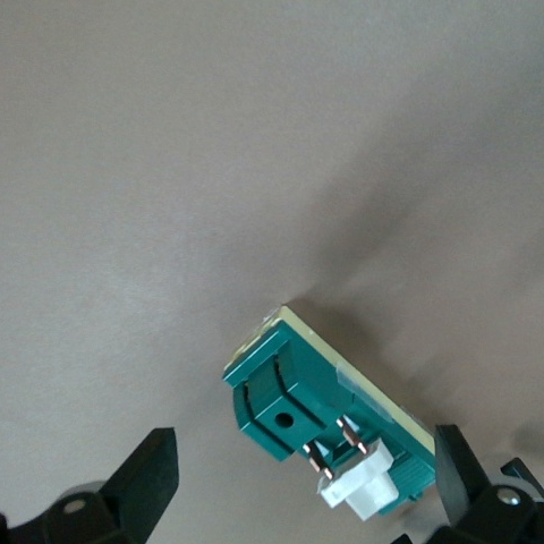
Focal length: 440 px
* **sensor-to-switch at (311, 409) distance:** 19.6 cm
